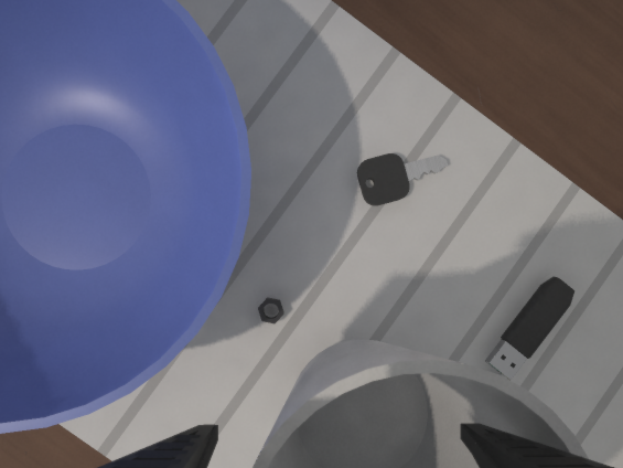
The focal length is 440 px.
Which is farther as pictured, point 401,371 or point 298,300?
point 298,300

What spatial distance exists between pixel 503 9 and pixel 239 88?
0.121 m

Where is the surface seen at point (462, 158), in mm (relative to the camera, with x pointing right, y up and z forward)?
(66, 33, 194)

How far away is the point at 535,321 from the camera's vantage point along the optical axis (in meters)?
0.185

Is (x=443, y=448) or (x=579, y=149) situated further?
(x=579, y=149)

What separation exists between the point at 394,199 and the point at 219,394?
0.363 ft

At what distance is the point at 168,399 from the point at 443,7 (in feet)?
0.675

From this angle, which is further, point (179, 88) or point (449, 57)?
point (449, 57)

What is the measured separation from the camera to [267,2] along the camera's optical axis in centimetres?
19.2

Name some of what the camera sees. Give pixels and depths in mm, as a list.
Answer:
- key [393, 177]: 188 mm
- nut [267, 318]: 182 mm
- bowl [87, 194]: 181 mm
- cup [393, 425]: 184 mm
- USB stick [530, 327]: 185 mm

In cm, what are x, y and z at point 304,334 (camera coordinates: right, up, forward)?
(-0.3, -4.3, 18.7)

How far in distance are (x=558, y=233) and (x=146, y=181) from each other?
0.178 m

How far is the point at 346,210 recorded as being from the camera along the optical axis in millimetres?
190

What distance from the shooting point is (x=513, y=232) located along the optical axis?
0.194m

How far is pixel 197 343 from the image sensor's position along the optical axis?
18.5 centimetres

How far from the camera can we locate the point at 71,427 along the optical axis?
181mm

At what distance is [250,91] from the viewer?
190 mm

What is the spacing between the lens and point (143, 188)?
18.2cm
